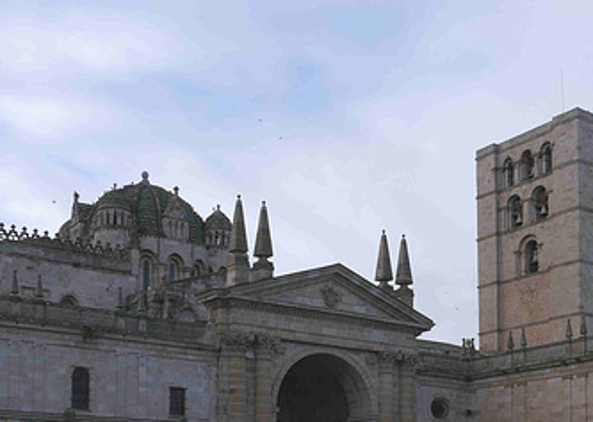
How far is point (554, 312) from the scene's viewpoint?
62.8 metres

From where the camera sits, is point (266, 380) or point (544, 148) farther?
point (544, 148)

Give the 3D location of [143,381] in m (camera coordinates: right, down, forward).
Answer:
(-5.48, 6.12, 39.74)

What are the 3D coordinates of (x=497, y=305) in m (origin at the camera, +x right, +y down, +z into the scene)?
(12.22, 5.73, 67.43)

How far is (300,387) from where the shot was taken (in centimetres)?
4904

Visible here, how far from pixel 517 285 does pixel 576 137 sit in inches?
377

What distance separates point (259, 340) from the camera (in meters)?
42.5

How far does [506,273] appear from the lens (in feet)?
222

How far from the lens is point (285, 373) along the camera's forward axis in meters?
44.0

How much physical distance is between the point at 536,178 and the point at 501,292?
723 cm

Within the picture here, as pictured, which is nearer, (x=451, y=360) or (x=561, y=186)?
(x=451, y=360)

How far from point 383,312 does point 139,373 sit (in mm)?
11493

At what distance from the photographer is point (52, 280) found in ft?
163

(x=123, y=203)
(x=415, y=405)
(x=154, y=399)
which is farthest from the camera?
(x=123, y=203)

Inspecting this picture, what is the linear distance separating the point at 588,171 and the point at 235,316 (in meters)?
29.1

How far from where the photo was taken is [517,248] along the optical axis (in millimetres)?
67056

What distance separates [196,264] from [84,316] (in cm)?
2596

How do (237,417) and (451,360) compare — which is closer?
(237,417)

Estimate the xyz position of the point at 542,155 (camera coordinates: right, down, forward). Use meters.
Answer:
(14.64, -3.28, 66.51)

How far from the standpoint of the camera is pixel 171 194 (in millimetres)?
67020

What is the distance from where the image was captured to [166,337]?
40.6 m

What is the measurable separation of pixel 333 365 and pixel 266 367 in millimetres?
4246

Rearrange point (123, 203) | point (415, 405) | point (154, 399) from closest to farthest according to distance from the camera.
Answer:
point (154, 399)
point (415, 405)
point (123, 203)
